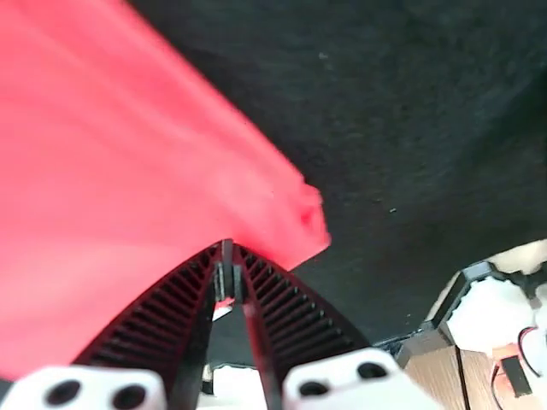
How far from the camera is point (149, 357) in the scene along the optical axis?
8.1cm

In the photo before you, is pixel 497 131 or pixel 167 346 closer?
pixel 167 346

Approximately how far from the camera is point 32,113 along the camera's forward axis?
119 mm

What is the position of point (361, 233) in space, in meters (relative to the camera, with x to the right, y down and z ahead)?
(0.039, 0.014, 0.171)

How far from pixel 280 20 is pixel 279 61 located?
0.01 metres

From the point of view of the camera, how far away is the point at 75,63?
115 mm

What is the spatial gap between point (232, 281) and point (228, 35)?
7.6 cm

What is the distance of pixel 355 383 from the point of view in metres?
0.07

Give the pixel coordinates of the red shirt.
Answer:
[112, 171]

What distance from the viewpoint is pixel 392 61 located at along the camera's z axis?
4.93 inches

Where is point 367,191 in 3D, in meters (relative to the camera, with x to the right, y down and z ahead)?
(0.038, -0.004, 0.157)

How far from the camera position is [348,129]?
0.14 meters

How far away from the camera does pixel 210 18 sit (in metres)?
0.12

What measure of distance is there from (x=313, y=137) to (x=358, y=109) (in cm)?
1.9

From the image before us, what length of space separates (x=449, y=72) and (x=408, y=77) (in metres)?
0.01

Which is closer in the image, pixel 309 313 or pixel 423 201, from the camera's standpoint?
pixel 309 313

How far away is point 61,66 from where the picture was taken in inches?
4.55

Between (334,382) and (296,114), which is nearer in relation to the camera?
(334,382)
